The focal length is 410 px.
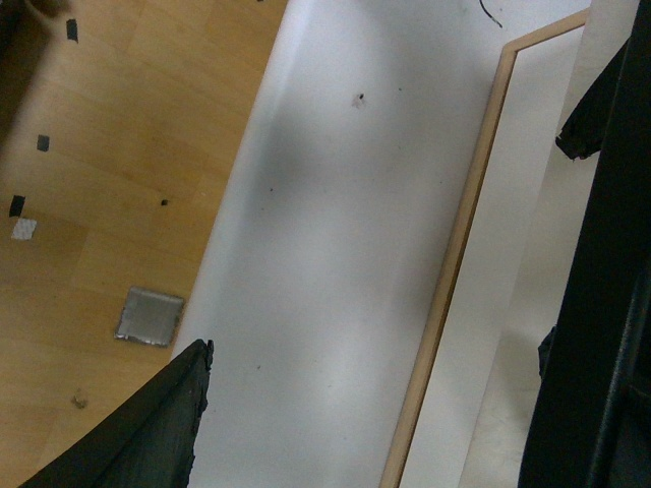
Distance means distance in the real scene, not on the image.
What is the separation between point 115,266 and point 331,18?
0.791m

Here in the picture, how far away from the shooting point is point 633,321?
74mm

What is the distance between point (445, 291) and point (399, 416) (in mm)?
97

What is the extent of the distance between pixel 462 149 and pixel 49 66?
0.880m

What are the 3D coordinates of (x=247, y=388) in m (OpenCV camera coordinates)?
(-0.046, 0.083, 0.239)

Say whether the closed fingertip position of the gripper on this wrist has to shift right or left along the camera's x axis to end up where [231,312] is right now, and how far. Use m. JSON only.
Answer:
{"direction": "left", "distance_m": 0.062}

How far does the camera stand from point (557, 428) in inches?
3.20

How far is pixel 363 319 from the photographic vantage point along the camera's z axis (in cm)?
27.4

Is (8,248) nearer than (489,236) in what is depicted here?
No

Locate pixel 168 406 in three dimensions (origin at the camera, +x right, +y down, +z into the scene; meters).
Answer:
(-0.031, 0.031, 0.079)

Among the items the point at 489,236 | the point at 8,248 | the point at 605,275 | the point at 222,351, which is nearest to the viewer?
the point at 605,275

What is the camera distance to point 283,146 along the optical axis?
0.241 meters

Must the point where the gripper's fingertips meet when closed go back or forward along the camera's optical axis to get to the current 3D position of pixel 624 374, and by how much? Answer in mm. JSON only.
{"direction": "back", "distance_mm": 23}

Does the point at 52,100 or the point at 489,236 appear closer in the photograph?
the point at 489,236

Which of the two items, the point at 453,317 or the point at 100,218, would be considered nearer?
the point at 453,317

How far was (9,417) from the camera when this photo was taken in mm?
796

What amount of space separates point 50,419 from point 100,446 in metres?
0.980

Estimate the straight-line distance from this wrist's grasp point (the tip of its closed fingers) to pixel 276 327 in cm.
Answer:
15.3

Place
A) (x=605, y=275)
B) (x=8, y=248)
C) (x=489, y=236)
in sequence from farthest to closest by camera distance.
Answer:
(x=8, y=248)
(x=489, y=236)
(x=605, y=275)

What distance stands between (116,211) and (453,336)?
823mm

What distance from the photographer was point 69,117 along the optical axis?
829mm

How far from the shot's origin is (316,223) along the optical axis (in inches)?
10.04

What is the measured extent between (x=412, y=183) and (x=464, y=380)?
136mm

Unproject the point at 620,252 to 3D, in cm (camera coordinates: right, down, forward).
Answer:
(5.7, 0.1, 7.8)

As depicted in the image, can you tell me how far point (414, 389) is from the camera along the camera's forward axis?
11.04 inches

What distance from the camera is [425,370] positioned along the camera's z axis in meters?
0.277

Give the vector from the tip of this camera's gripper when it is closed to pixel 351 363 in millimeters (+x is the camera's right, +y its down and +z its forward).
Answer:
(9, 55, 171)
